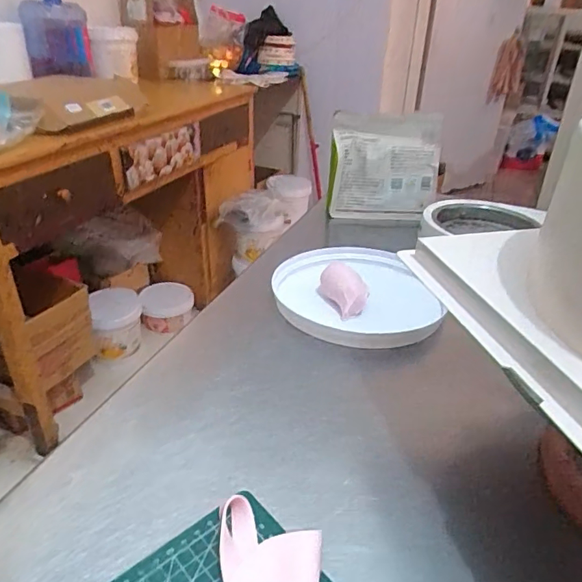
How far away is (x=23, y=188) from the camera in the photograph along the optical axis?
3.639 ft

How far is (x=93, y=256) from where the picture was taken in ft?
5.94

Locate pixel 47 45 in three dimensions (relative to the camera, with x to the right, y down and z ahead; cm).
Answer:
(-68.0, -68.5, 138.8)

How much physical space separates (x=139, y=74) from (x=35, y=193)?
30.80 inches

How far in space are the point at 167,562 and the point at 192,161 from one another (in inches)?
55.37

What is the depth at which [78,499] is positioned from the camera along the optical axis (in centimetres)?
35.3

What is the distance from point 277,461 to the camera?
15.30 inches

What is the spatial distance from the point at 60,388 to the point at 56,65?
3.056 feet

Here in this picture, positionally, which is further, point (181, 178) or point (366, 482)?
point (181, 178)

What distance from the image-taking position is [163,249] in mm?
1845

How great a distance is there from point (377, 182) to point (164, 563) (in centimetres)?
67.4

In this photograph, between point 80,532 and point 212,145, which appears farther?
point 212,145

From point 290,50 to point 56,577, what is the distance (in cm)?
220.4

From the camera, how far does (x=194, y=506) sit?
345 millimetres

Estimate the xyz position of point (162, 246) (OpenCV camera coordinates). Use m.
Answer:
(-0.475, -0.165, 1.839)

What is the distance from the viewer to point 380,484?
1.235 feet

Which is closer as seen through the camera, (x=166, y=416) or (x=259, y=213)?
(x=166, y=416)

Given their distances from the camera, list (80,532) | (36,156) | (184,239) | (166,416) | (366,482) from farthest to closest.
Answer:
1. (184,239)
2. (36,156)
3. (166,416)
4. (366,482)
5. (80,532)

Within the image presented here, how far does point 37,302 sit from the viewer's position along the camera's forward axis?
50.57 inches

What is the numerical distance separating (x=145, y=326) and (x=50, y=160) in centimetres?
84.9

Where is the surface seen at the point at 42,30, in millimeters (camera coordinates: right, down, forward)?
(-676, -710, 1351)

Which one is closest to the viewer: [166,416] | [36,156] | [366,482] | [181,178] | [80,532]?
[80,532]

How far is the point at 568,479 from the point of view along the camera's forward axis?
365 mm
